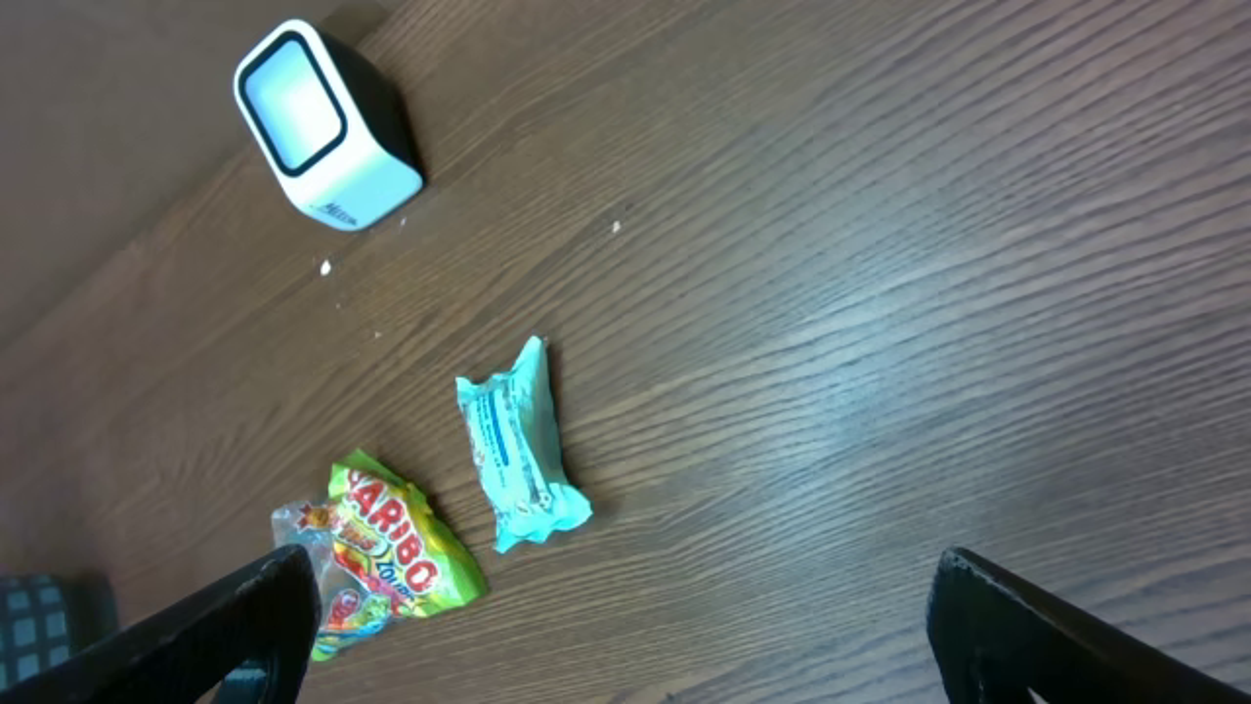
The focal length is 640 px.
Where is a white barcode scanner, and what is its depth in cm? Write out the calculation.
Location: (315, 96)
Edge pixels: (267, 155), (393, 88)
Size in the image = sqrt((393 - 267)^2 + (155 - 88)^2) = 143 px
Real size: about 10.7 cm
Distance from the camera = focal length * real size / size in the image = 640 * 10.7 / 143 = 47.9 cm
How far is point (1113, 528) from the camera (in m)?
0.284
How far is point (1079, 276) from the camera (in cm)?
29.7
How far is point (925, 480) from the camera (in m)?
0.319
